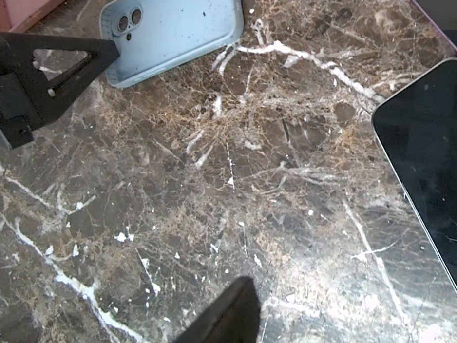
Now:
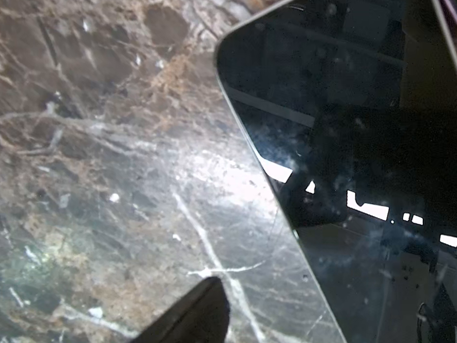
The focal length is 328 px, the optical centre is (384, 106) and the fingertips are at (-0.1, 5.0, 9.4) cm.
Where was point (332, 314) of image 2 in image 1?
[445, 268]
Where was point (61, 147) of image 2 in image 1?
[284, 186]
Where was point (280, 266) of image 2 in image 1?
[406, 243]
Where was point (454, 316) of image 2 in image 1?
out of view
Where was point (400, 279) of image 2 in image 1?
out of view
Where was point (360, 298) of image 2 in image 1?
out of view
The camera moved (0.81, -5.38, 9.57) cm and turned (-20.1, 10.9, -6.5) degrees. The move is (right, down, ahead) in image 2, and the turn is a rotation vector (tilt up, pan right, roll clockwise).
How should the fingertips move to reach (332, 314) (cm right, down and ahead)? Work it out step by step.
Match in image 1: (445, 268)
Lens distortion: small
With the camera's turn undone = (445, 268) rotated by (20.1, -10.9, 6.5) degrees = (368, 142)
Disparity in y = 142 - 314 = -172 px
Pixels from centre = 142 - 106 = 36 px
Depth = (focal length × move down - pixels from centre × move ahead) / disparity = (328 × (-5.38) - 36 × 9.57) / (-172) = (-1764.64 - 344.52) / (-172) = -2109.16 / (-172) = 12.3 cm
Right of the camera ≈ -1.9 cm
Down from the camera ≈ 7.4 cm
From the fingertips = (right, down, depth) - fingertips = (-1.9, 7.4, 12.3) - (-0.1, 5.0, 9.4) = (-1.8, 2.4, 2.9) cm
Between the fingers? no
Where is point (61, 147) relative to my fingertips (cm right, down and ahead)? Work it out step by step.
Match in image 1: (284, 186)
Lens distortion: small
With the camera's turn undone = (284, 186) rotated by (20.1, -10.9, 6.5) degrees = (210, 55)
Disparity in x = 210 - 61 = 149 px
Pixels from centre = 210 - 384 = -174 px
Depth = (focal length × move right - pixels from centre × move ahead) / disparity = (328 × 0.81 - (-174) × 9.57) / 149 = (265.68 - (-1665.18)) / 149 = 1930.86 / 149 = 13.0 cm
Right of the camera ≈ -12.9 cm
Down from the camera ≈ 1.5 cm
From the fingertips = (right, down, depth) - fingertips = (-12.9, 1.5, 13.0) - (-0.1, 5.0, 9.4) = (-12.8, -3.5, 3.6) cm
Between the fingers? no
